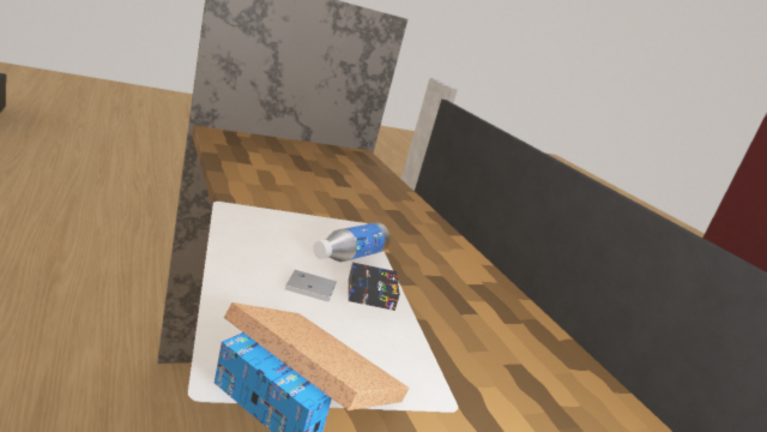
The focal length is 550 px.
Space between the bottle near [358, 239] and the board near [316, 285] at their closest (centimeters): 4
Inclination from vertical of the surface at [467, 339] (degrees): 90
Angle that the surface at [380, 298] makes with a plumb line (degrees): 0
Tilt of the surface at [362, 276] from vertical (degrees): 90
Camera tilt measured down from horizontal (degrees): 21
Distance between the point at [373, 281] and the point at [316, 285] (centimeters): 8
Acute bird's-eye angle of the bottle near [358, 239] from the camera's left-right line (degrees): 48
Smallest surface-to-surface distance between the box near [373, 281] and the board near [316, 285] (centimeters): 2
